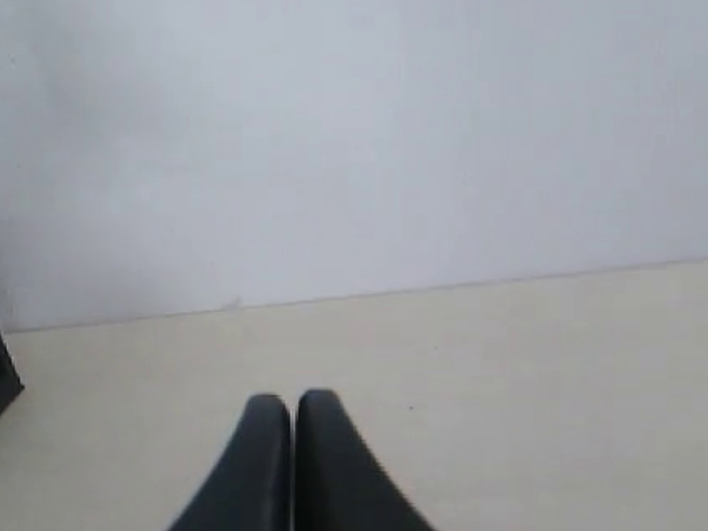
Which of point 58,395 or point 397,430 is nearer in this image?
point 397,430

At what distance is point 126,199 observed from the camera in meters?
0.72

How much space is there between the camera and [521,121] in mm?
659

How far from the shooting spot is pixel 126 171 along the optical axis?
2.317 ft

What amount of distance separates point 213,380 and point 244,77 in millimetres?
251

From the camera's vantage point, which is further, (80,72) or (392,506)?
(80,72)

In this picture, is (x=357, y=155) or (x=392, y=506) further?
(x=357, y=155)

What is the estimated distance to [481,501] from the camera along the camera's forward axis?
1.689 ft

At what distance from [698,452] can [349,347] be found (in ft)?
0.89

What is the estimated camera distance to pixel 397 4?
617 millimetres

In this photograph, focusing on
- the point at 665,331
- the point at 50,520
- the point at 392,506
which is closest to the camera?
the point at 392,506

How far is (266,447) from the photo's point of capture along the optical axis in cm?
9.8

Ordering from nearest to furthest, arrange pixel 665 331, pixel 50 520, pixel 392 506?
pixel 392 506
pixel 50 520
pixel 665 331

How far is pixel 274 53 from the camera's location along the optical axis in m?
0.64

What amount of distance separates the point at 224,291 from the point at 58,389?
6.69 inches

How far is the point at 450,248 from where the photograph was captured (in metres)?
0.72

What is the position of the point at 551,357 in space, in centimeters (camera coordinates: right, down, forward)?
(14.8, 6.9, 63.4)

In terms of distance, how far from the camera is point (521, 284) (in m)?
0.74

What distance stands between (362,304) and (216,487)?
66.0cm

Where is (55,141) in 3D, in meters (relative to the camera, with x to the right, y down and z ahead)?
(-0.261, -0.108, 0.696)

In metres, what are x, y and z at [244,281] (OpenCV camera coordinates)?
(-0.102, 0.015, 0.756)

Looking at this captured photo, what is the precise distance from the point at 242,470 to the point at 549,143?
611 millimetres
